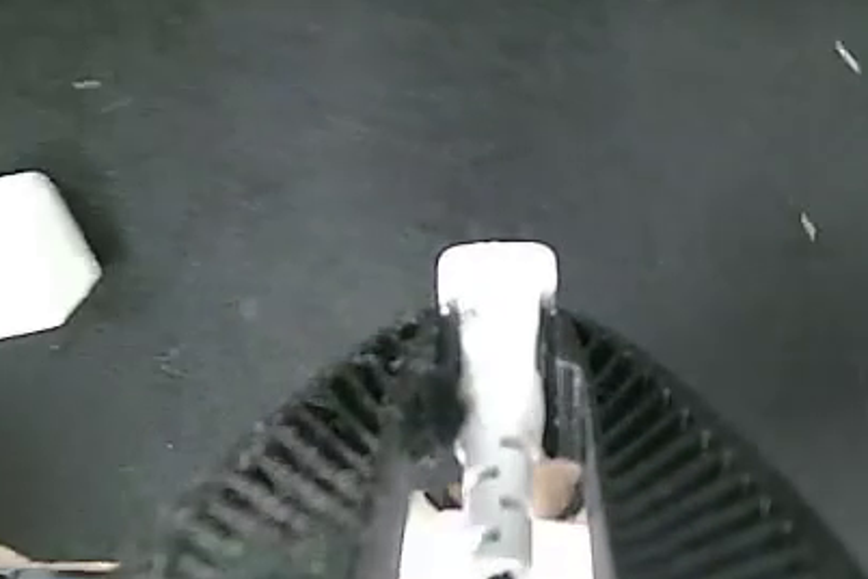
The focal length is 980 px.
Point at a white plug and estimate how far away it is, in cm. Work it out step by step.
Location: (497, 288)
Edge pixels: (497, 243), (497, 573)
Apparent span = 573 - 243 = 330 px
True span ≈ 4.3 cm
Distance = focal length * true span / apparent span = 980 * 4.3 / 330 = 12.8 cm
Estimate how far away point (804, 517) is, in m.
0.09
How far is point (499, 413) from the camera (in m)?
0.13
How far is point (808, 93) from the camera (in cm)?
18.5
